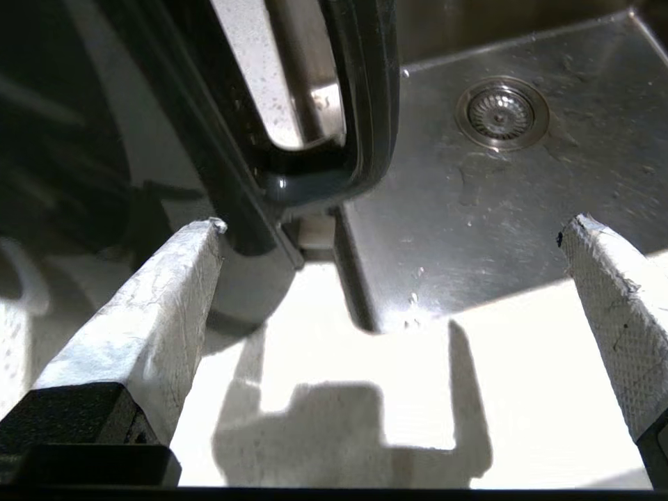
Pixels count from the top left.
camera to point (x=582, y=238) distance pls 10.5 centimetres.
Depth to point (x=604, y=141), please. 54.1 centimetres.
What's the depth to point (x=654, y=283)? 8.6 centimetres.
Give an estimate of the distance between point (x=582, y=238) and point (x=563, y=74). 58.2 centimetres.
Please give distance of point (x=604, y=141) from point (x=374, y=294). 34.7 centimetres.
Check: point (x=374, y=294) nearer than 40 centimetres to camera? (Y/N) N.
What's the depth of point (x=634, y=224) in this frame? 49.8 centimetres.
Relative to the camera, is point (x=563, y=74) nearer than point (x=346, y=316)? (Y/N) N.
